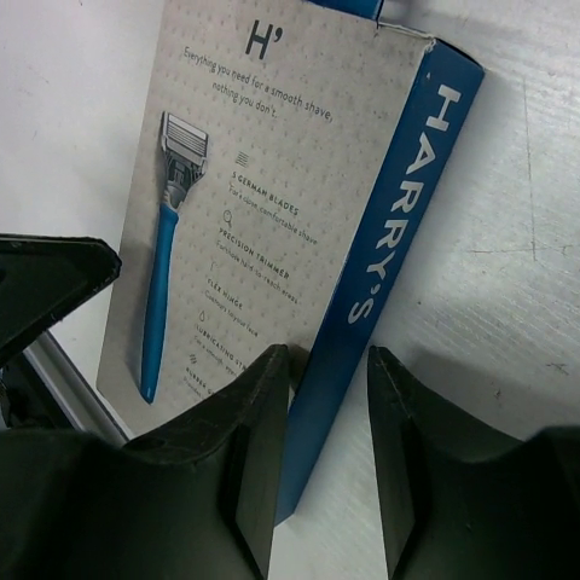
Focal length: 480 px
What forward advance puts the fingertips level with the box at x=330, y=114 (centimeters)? roughly 3.6 centimeters
